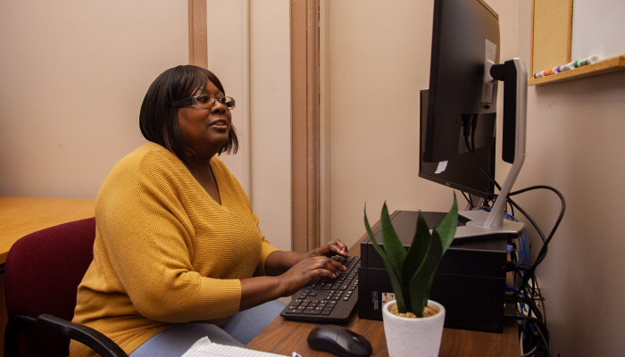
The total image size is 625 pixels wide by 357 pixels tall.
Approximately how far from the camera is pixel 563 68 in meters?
1.03

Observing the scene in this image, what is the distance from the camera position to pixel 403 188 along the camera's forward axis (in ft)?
6.69

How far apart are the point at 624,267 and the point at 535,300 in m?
0.48

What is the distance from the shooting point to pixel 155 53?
2168 millimetres

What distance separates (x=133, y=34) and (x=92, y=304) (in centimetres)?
151

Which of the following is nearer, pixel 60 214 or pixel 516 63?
pixel 516 63

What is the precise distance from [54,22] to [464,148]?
7.14ft

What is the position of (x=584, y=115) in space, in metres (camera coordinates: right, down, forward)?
(0.60, -0.14, 0.99)

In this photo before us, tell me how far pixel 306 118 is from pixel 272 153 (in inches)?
8.9

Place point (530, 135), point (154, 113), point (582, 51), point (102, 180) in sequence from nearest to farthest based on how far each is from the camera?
point (582, 51)
point (154, 113)
point (530, 135)
point (102, 180)

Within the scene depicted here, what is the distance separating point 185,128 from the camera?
1.25m

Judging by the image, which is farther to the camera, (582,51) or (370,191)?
(370,191)

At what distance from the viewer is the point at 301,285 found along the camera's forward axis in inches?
41.4

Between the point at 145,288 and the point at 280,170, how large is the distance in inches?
44.4

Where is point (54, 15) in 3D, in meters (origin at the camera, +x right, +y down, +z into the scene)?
(-1.30, -0.82, 2.24)

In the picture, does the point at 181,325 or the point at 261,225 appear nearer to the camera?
the point at 181,325

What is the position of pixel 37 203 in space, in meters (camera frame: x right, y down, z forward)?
(-1.32, 0.12, 2.14)

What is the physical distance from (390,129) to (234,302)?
125 centimetres

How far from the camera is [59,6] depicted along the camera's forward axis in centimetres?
224

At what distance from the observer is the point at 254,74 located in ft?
6.66

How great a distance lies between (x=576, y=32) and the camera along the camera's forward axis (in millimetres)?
1055

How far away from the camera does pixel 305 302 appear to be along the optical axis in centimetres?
95

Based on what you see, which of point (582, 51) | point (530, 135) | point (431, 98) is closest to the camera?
point (431, 98)
